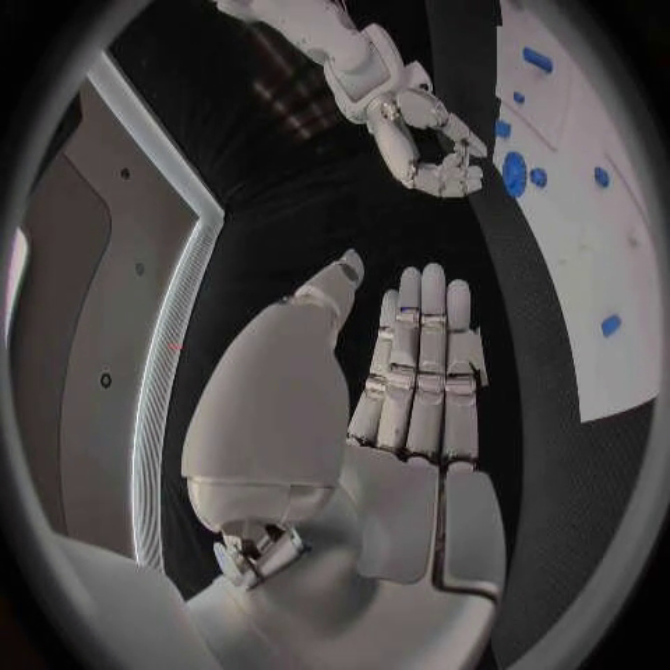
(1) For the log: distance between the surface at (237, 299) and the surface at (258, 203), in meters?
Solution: 0.791 m
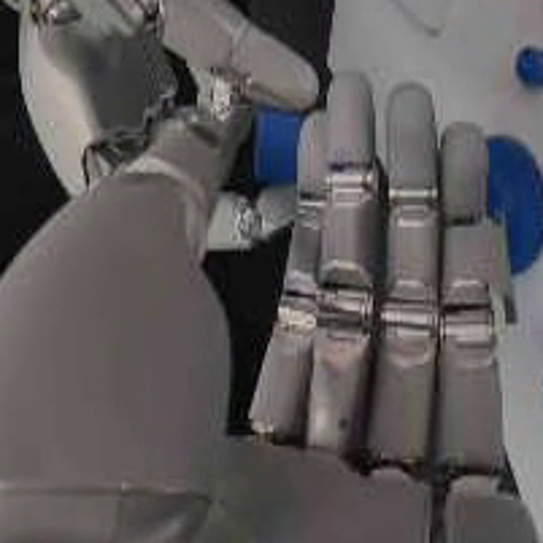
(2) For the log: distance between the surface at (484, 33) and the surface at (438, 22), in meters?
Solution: 0.035 m
